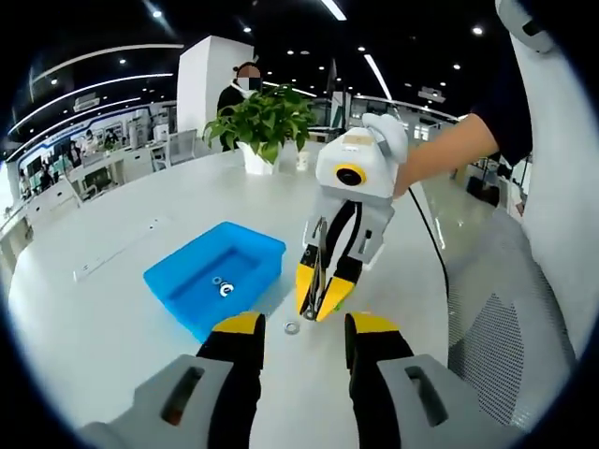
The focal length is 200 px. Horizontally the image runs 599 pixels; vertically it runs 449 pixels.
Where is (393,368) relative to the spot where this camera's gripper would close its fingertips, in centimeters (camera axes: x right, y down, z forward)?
(3.1, -0.4, -6.1)

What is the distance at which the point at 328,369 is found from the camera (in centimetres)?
16.3

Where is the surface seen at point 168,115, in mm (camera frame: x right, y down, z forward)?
(-3774, -3076, 3914)

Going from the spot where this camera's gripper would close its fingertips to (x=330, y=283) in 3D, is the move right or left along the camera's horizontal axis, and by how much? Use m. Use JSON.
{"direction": "right", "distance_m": 0.021}

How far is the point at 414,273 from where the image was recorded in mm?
295

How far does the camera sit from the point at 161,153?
2.120 m

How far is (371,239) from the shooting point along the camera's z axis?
0.180 metres

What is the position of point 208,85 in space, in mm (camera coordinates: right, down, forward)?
(-1449, -2139, 2196)

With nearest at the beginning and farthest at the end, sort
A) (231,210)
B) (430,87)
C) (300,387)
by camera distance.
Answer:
(300,387)
(231,210)
(430,87)

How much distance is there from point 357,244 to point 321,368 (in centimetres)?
13.4

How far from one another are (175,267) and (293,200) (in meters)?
0.350

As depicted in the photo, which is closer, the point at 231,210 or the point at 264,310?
the point at 264,310

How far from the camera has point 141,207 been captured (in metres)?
0.446

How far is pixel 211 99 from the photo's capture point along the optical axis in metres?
2.360

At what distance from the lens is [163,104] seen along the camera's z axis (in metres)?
3.642

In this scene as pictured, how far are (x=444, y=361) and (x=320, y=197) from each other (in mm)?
257

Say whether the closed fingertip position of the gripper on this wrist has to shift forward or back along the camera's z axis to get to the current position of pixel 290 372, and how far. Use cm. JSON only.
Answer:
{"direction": "forward", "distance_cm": 4.3}

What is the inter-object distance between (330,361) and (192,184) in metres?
0.672

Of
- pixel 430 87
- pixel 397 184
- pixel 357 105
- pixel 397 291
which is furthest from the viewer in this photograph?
pixel 357 105

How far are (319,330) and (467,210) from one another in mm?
4162

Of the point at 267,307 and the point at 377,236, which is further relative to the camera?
the point at 267,307

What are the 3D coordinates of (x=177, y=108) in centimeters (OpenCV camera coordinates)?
(-229.3, -212.8, 259.2)

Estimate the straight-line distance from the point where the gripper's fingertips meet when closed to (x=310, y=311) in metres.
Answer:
0.067

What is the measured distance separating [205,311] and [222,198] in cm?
36.7

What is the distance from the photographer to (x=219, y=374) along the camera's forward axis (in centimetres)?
4.8

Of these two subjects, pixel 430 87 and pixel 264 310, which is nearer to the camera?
pixel 264 310

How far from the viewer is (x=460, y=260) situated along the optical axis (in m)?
0.283
